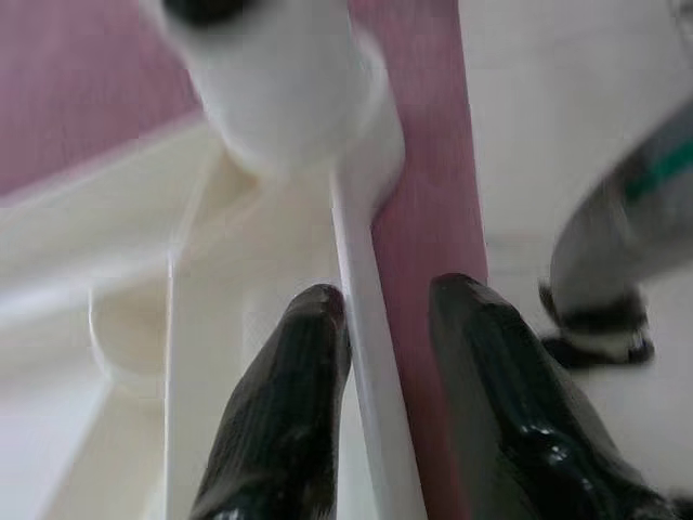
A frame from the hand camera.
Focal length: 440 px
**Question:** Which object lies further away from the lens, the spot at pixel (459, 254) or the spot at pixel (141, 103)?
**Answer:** spot at pixel (141, 103)

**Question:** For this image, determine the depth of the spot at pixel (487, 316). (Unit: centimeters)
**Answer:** 7.3

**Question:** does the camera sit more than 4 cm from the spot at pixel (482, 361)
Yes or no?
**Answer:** yes

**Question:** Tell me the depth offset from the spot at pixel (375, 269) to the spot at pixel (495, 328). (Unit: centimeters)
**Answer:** -5.5

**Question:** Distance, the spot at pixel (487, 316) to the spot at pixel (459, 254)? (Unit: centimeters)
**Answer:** 7.0

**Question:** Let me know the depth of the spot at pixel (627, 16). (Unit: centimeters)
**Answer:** 94.1

